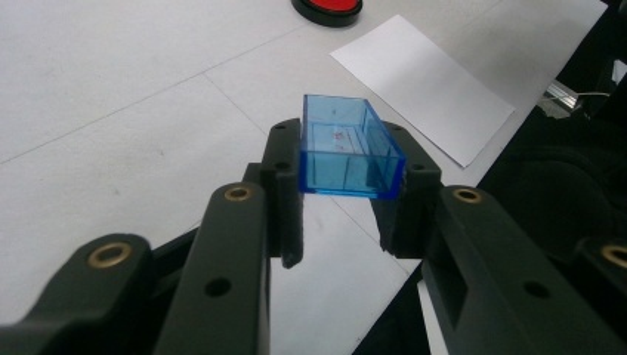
Farther one, the spot at x=237, y=19 or the spot at x=36, y=206?
[1] the spot at x=36, y=206 [2] the spot at x=237, y=19
=> 2
Give me the range from the camera to the spot at x=539, y=46.
[1] 197.9 cm [2] 64.5 cm [3] 36.8 cm [4] 112.9 cm
=> 3
Assess if the spot at x=400, y=21 is at a larger distance from the camera than the spot at x=343, y=85.
[1] Yes [2] No
=> 1
From where this photo was taken, how far away is the spot at x=386, y=193?
[1] 13.7 cm [2] 8.8 cm
=> 2
Find the distance between the spot at x=533, y=272 and the camera.
[1] 5.4 cm [2] 8.9 cm [3] 14.9 cm [4] 3.2 cm
=> 1
